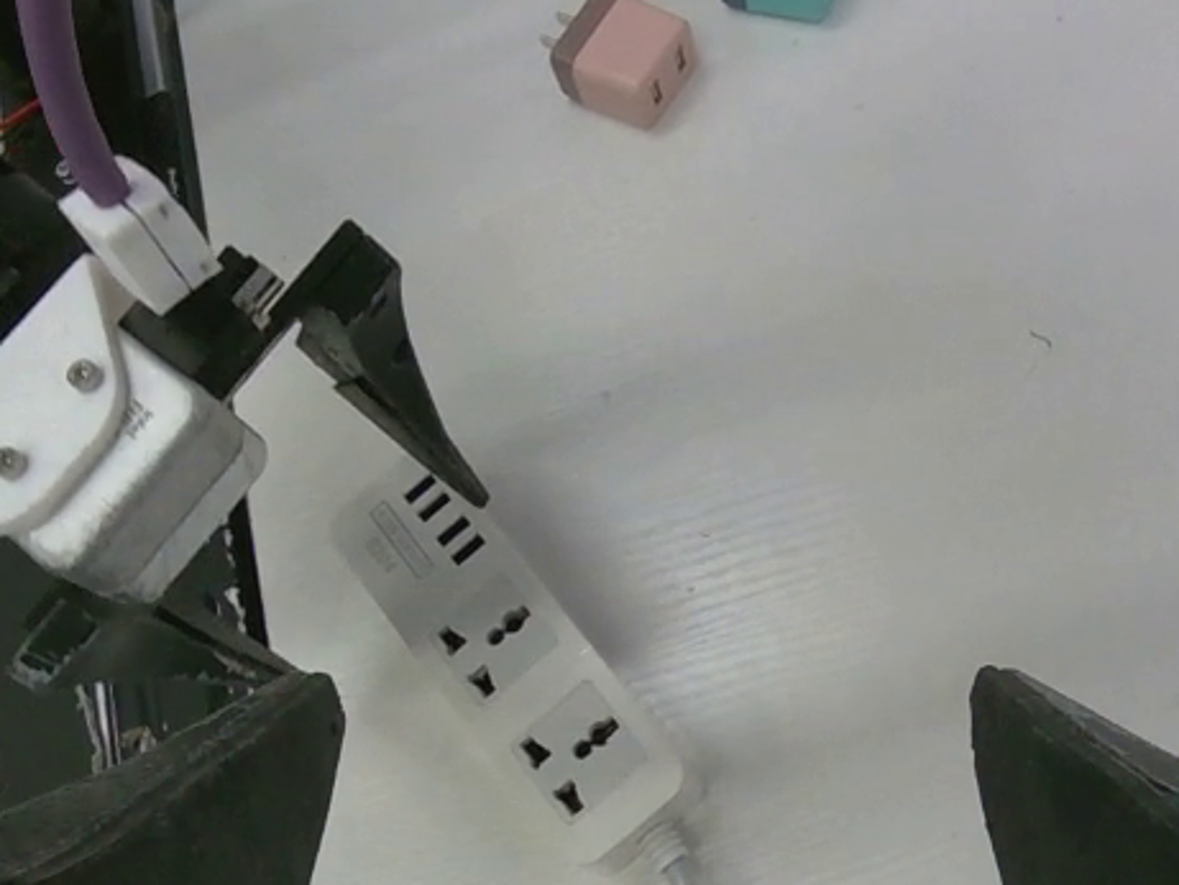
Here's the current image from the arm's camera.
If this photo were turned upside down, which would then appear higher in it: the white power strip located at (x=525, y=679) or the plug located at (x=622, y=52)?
The white power strip

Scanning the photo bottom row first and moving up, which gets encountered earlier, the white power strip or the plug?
The white power strip

